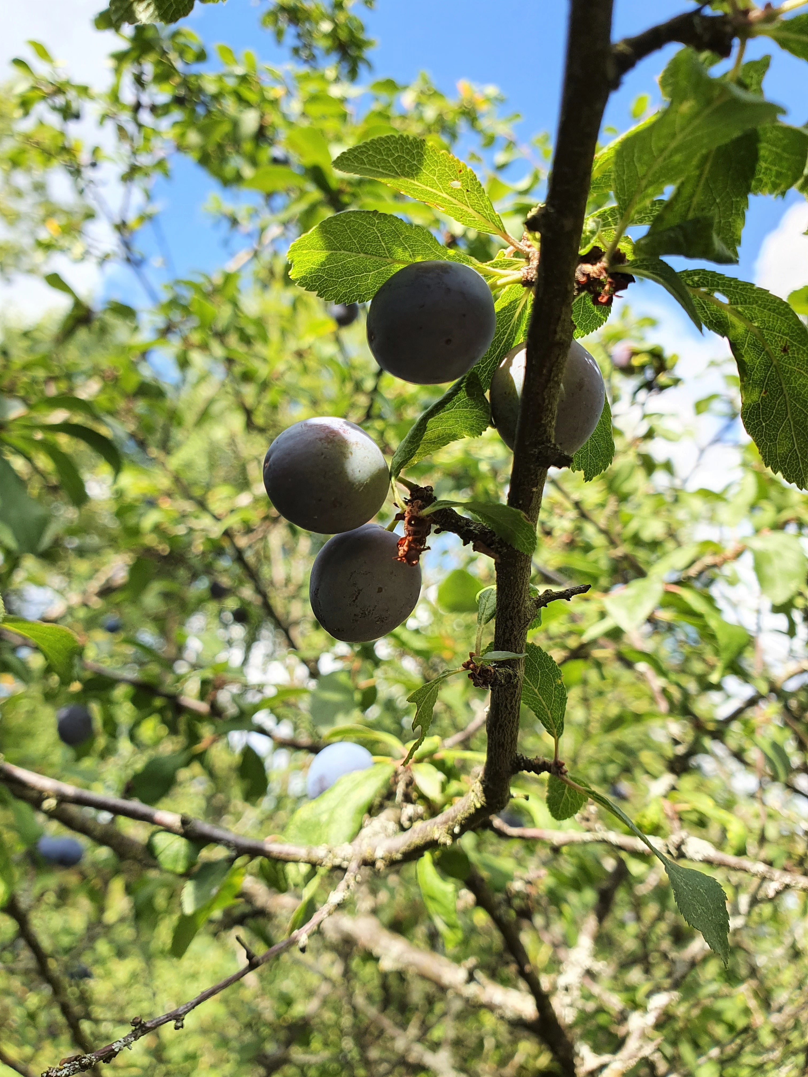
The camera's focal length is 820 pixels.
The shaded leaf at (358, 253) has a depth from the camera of 15cm.
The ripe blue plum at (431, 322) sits 13cm from the camera.
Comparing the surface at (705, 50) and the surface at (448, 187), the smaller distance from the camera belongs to the surface at (705, 50).
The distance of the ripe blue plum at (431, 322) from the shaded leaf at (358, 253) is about 3cm.
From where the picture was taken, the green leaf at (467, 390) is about 15cm away.
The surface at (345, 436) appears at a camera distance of 15cm.
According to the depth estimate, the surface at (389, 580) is 15cm from the camera.
